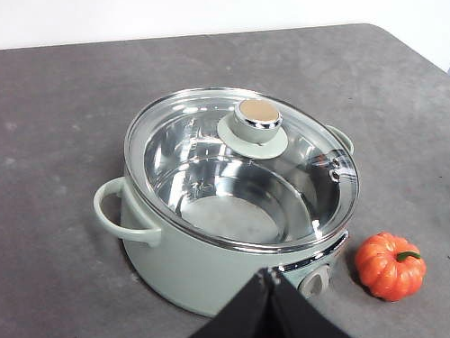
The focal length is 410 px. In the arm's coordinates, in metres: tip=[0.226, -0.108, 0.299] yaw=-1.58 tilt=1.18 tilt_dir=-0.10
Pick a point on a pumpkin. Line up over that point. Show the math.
Pumpkin: at (390, 266)
Going straight down, the gripper lands: below the image
Error right in the image: about 0.195 m
Error up in the image: about 0.212 m
Image right, in the arm's axes = (cos(yaw), sin(yaw)) = (cos(-1.58), sin(-1.58)) = (-0.009, -1.000)
Image up, in the arm's axes = (-sin(yaw), cos(yaw)) = (1.000, -0.009)
Move = error right * image right + error up * image up = 0.195 * (-0.009, -1.000) + 0.212 * (1.000, -0.009) = (0.210, -0.197) m
New position = tip + move = (0.226, -0.108) + (0.210, -0.197) = (0.436, -0.305) m
Distance to move = sqrt(0.210^2 + (-0.197)^2) = 0.288 m
Already lined up (within 0.02 m)? 0.288 >= 0.02, so no
